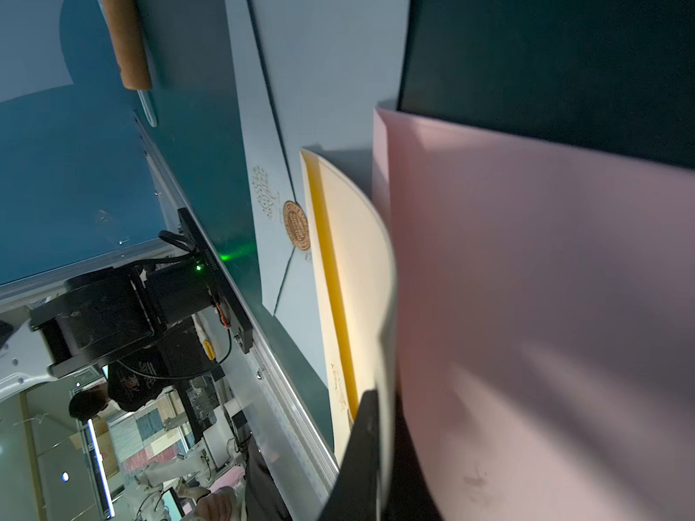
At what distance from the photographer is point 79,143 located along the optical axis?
499mm

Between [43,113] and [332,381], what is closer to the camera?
[332,381]

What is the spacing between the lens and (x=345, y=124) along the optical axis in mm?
98

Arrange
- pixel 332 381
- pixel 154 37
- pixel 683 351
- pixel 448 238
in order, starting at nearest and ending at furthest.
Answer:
pixel 683 351, pixel 448 238, pixel 332 381, pixel 154 37

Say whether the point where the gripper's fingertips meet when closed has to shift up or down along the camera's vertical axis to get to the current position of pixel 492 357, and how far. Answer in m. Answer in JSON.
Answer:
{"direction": "up", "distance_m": 0.019}

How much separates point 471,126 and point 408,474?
0.250ft

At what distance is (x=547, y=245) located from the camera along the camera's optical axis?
61 mm

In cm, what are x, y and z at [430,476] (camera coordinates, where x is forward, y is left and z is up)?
(13.6, -3.8, -9.1)

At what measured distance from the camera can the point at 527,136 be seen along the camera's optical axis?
5.6 centimetres

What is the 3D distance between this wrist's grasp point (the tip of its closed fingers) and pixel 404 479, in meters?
0.030

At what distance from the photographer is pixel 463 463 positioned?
0.114 m

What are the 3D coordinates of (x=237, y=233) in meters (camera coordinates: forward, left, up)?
(0.254, 0.091, 0.023)

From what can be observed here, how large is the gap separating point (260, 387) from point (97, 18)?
1.667 ft

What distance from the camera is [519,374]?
0.257ft

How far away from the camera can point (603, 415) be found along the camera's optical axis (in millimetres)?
64

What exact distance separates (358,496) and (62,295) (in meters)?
0.336

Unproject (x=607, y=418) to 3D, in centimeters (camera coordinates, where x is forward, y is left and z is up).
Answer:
(6.4, -5.9, -3.3)

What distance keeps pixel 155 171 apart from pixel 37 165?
0.528 feet

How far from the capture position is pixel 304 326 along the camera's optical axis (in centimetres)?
20.1

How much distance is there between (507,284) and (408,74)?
57 millimetres

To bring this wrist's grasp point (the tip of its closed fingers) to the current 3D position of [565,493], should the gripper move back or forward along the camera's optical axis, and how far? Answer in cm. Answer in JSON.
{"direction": "back", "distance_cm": 1.7}

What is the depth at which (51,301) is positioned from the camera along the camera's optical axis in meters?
0.280

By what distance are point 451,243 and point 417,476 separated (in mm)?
54

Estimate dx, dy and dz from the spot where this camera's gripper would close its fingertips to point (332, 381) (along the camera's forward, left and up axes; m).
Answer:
(0.081, 0.016, -0.021)

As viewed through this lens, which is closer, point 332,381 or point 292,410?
point 332,381

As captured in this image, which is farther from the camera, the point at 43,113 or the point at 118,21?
the point at 43,113

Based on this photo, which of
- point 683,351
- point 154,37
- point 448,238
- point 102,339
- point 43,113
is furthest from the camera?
point 43,113
